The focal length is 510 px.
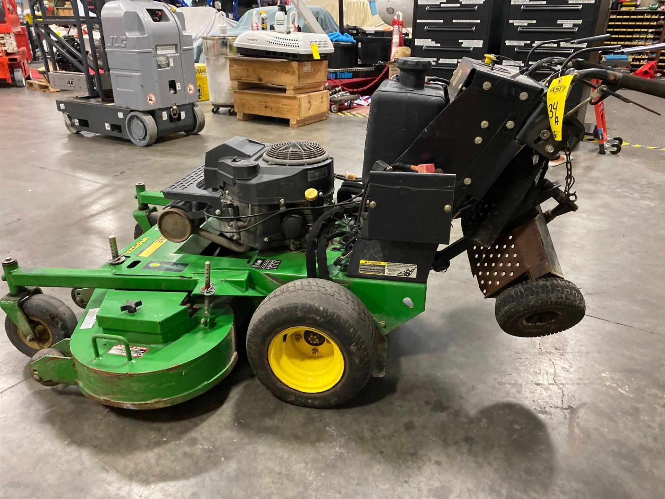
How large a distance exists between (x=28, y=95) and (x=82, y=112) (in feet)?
14.9

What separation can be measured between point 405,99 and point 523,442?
142cm

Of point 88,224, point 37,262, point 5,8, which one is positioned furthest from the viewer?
point 5,8

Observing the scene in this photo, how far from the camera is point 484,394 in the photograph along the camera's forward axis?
2246mm

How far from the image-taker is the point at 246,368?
2.36 meters

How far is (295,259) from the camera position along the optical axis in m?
2.36

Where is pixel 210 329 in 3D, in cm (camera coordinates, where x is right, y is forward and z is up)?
(-52, 216, -34)

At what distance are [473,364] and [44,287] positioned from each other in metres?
2.36

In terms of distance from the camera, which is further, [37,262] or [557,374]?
[37,262]

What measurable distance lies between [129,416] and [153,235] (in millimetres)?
1034

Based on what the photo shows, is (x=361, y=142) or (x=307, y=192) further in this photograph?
(x=361, y=142)

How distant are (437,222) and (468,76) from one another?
52cm

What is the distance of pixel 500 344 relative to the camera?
103 inches

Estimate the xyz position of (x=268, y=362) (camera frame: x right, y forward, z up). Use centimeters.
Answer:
(-26, 203, -46)

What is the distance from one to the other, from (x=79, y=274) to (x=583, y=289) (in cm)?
281

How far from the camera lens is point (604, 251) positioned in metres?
3.59

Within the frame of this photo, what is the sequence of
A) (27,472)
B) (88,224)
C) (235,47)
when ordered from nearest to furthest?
(27,472), (88,224), (235,47)

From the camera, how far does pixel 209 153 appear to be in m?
2.36

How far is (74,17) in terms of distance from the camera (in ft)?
20.0

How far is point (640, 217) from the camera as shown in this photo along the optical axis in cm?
420

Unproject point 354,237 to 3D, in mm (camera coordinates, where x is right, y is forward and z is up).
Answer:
(100, 2346, 55)

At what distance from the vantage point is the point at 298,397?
209 cm

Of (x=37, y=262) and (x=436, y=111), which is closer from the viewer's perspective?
(x=436, y=111)
